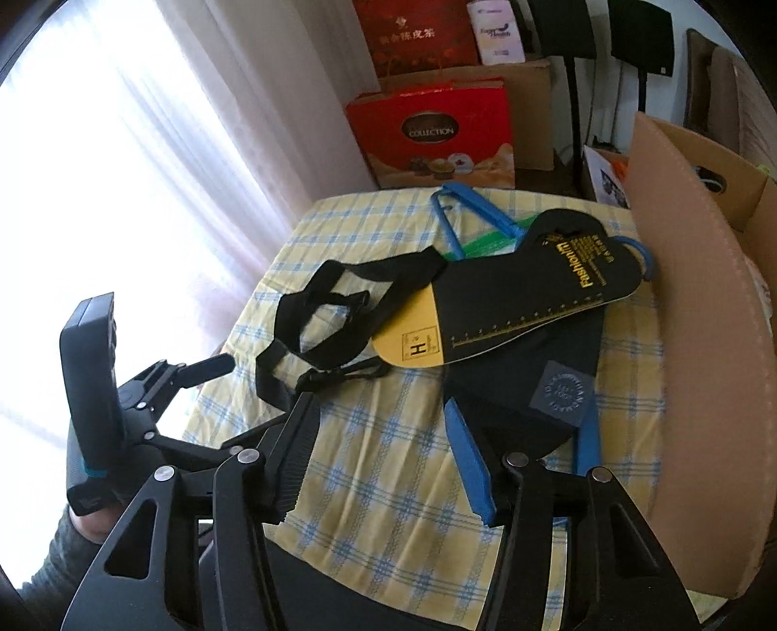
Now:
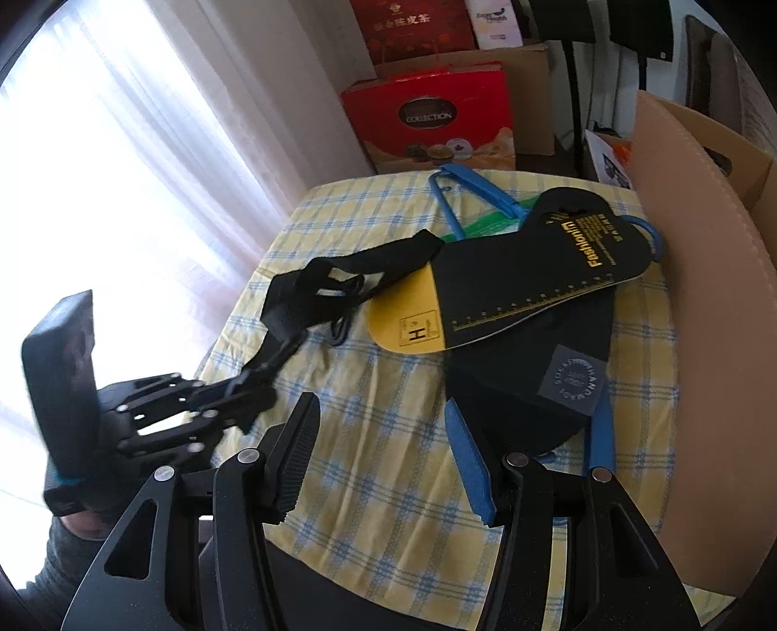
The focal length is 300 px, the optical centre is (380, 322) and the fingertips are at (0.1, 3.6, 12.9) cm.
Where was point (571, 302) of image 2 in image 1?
[563, 320]
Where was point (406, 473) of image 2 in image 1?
[406, 478]
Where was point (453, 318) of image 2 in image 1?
[452, 335]
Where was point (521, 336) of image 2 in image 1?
[515, 352]
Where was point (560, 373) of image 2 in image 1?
[550, 386]
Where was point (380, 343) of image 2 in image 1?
[383, 357]
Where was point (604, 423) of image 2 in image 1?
[591, 434]
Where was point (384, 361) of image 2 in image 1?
[387, 374]
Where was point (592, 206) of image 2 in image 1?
[586, 227]
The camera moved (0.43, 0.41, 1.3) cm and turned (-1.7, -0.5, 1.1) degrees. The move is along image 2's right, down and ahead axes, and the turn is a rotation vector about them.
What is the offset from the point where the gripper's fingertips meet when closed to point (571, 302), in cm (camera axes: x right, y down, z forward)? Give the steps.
In image 1: (563, 320)
Lens distortion: too large to triangulate
Depth ≈ 15.5 cm
Right of the camera ≈ 11.6 cm
Down from the camera ≈ -1.2 cm
Offset = (right, down, depth) − fingertips = (11.6, -1.2, 15.5) − (0.1, 3.6, 12.9) = (11.5, -4.8, 2.6) cm
Would the fingertips close on that exact spot? no
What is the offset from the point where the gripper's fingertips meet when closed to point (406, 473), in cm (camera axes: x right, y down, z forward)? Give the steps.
In image 1: (406, 478)
Lens distortion: too large to triangulate
Depth ≈ 16.6 cm
Right of the camera ≈ 1.6 cm
Down from the camera ≈ 9.2 cm
Offset = (right, down, depth) − fingertips = (1.6, 9.2, 16.6) − (0.1, 3.6, 12.9) = (1.5, 5.6, 3.7) cm
Would the fingertips close on that exact spot? no
